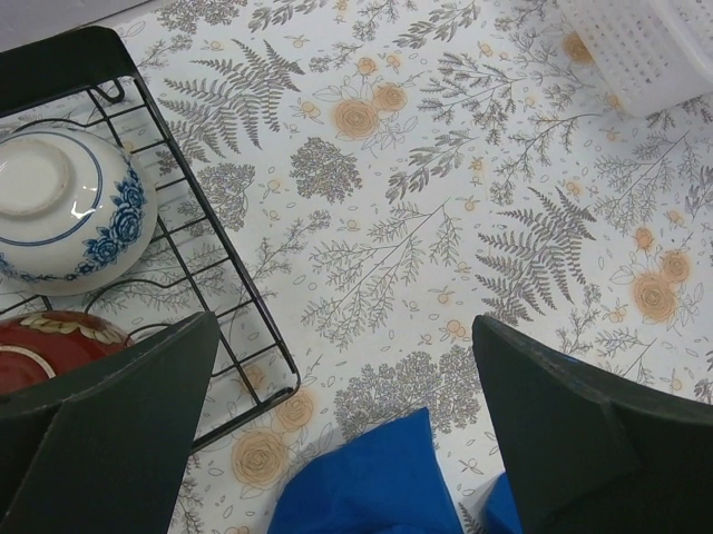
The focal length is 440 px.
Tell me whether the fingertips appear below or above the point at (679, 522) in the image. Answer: In the image, the fingertips are above the point at (679, 522).
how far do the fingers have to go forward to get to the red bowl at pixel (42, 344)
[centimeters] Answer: Roughly 3.5 centimeters.
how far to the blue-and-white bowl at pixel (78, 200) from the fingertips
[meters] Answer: 0.204 meters, roughly.
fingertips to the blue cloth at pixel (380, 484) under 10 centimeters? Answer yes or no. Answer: no
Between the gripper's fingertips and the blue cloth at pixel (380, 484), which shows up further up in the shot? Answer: In the shot, the gripper's fingertips appear further up.
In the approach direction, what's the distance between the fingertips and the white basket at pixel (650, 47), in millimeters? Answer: Approx. 335 millimeters.
